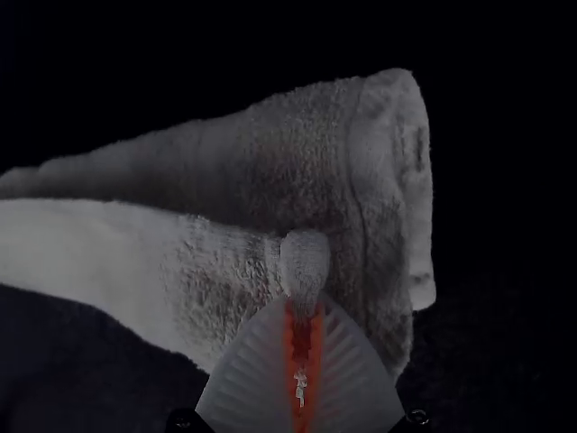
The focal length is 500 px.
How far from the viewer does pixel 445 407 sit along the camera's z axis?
191 mm

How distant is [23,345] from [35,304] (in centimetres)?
7.7

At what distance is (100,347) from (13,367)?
0.23 metres

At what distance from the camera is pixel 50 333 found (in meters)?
0.36

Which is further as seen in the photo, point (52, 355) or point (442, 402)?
point (52, 355)

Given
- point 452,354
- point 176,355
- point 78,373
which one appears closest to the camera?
point 452,354

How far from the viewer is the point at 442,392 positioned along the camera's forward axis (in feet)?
0.63

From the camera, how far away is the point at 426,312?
189 millimetres

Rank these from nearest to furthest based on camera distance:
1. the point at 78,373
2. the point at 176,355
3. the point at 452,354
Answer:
1. the point at 452,354
2. the point at 176,355
3. the point at 78,373

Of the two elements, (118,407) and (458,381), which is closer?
(458,381)

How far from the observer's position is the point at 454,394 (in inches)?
7.41

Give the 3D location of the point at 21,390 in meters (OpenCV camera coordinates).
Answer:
(-0.306, 0.184, 0.445)

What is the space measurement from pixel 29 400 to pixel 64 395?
11.2 centimetres

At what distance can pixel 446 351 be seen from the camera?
187 millimetres

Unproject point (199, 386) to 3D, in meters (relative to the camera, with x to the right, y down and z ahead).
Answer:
(-0.054, 0.091, 0.267)

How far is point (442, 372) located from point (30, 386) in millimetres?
425

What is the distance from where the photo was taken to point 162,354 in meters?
0.28

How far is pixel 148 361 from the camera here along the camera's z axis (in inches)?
11.33

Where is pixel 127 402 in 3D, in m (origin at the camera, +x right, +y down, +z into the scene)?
(-0.119, 0.125, 0.315)

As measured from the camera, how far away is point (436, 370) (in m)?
0.19

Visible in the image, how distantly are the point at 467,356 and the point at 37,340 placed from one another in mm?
365

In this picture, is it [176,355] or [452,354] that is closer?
[452,354]

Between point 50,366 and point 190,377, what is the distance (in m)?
0.20
